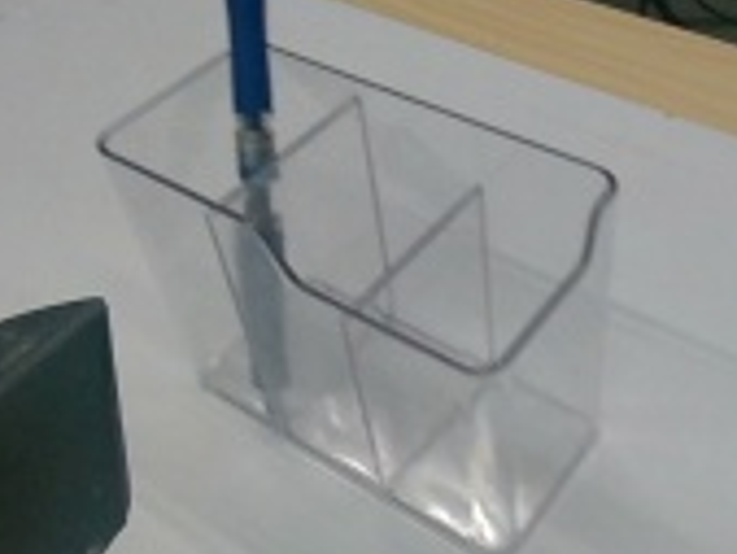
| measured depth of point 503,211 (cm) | 26.2 |
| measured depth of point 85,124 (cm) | 46.0 |
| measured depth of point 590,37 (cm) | 49.5 |
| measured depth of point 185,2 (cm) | 53.2 |
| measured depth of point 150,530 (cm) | 30.3 |
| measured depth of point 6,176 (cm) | 43.8 |
